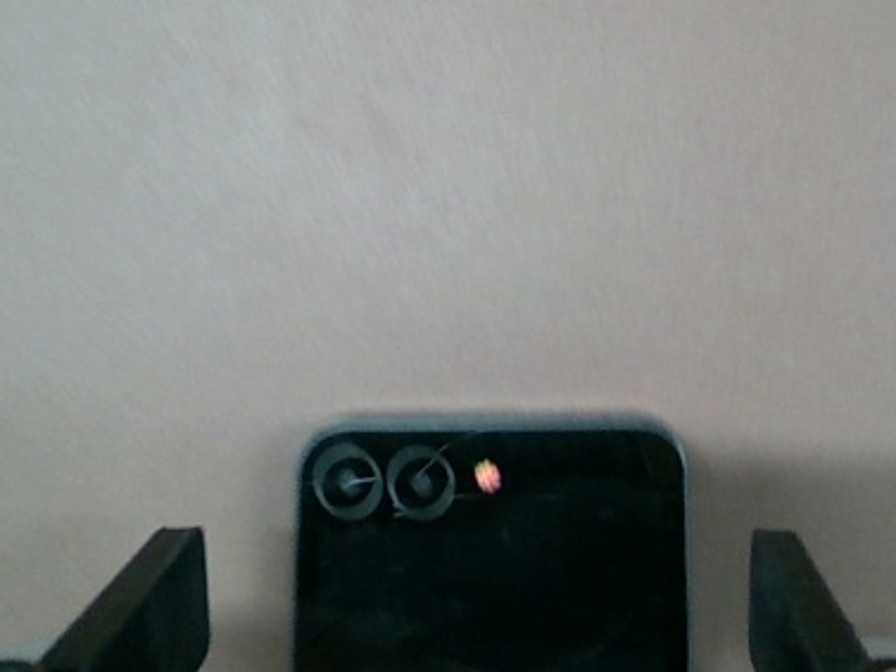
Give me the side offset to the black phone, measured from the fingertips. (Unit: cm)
Right: 0.2 cm

